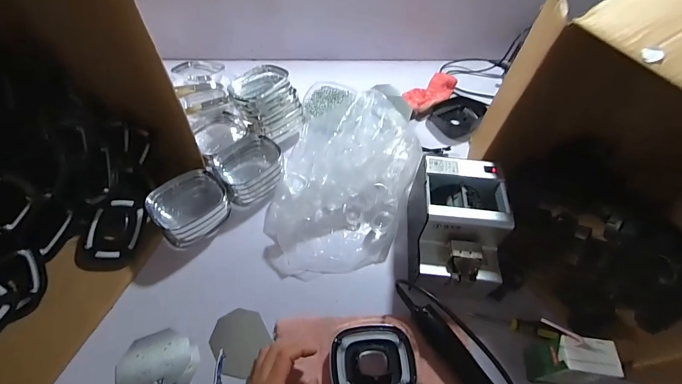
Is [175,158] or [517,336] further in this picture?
[175,158]

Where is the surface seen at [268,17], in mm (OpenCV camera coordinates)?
(-180, -437, 843)

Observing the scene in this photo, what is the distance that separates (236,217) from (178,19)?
0.523 m

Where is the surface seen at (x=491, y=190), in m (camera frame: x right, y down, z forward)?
(0.239, -0.003, 0.536)

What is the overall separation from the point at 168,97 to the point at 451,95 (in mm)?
628

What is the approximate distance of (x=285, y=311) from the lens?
0.531m

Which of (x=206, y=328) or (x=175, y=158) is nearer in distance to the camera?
(x=206, y=328)

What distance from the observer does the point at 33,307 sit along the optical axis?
19.55 inches

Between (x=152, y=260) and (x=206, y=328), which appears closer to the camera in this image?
(x=206, y=328)

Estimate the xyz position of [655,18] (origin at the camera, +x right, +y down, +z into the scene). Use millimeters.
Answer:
(324, -179, 348)

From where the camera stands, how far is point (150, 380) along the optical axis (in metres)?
0.467

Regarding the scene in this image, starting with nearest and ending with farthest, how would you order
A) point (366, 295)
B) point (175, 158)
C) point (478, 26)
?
point (366, 295)
point (175, 158)
point (478, 26)

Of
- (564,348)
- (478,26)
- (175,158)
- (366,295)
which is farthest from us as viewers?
(478,26)

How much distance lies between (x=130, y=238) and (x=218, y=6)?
581mm

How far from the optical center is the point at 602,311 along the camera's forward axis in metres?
0.514

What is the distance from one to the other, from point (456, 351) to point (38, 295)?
62.0 cm

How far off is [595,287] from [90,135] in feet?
2.862

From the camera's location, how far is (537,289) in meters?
0.565

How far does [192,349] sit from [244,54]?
71.3cm

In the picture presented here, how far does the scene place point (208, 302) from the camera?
53.7 centimetres

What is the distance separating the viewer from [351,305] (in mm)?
550

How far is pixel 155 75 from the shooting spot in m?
0.492

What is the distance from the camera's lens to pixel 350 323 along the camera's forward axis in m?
0.519
